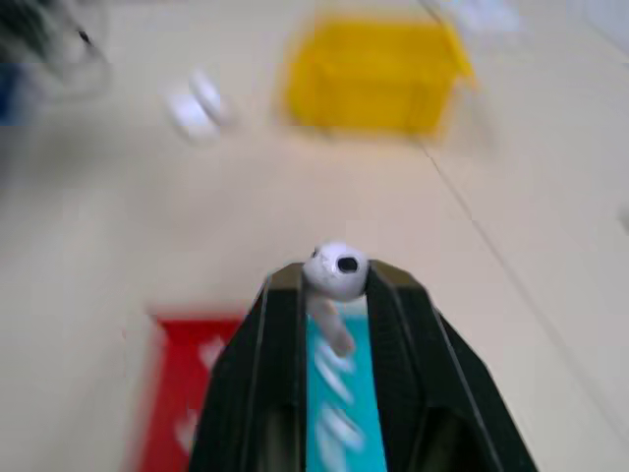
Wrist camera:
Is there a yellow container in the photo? Yes, there is a yellow container near the top.
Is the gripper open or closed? Nearly closed, holding something
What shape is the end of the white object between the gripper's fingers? The end of it is rounded, like a small ball.
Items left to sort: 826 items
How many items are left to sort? There are 826 items left to sort.
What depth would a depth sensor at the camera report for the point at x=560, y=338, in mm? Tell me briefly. I'd estimate 264 mm.
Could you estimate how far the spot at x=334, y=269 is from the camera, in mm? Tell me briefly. That's 94 mm.
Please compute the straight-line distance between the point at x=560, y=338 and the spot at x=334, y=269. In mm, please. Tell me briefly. It comes to 247 mm.
